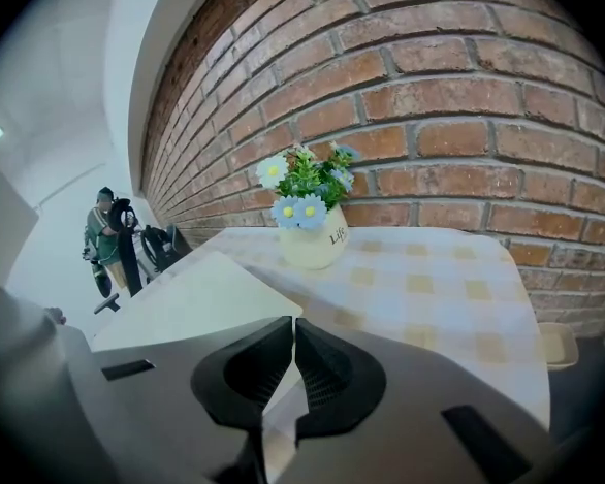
I'd like to know which is nearer the camera: the surface at (430, 259) or the surface at (413, 236).
The surface at (430, 259)

I'd like to know which is nearer the camera: the surface at (406, 124) or the surface at (189, 264).
The surface at (406, 124)

I'd like to know which is nearer the camera: the surface at (348, 129) or the surface at (419, 132).
The surface at (419, 132)

what depth is the surface at (268, 156) at
31.5 cm

Give an estimate of the distance between the surface at (406, 124) and the surface at (419, 132).
2.2 cm

In three-dimensional space, how far apart are the surface at (268, 156) and the surface at (413, 236)?
32.6 cm

